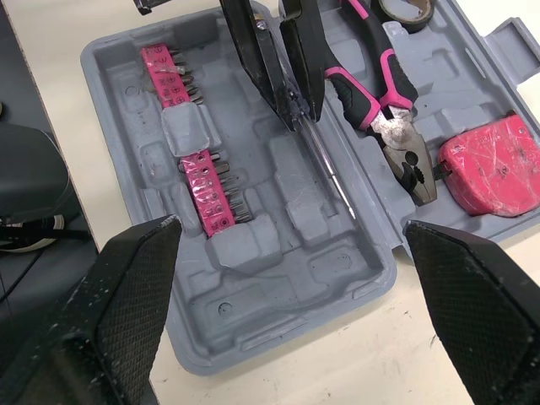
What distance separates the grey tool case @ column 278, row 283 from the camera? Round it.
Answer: 18 centimetres
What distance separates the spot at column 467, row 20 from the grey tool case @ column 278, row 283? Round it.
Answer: 22 centimetres
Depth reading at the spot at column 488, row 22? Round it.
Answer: 25 centimetres
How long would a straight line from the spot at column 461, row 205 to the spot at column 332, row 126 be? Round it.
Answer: 9 centimetres
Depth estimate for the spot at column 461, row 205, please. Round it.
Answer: 20 centimetres
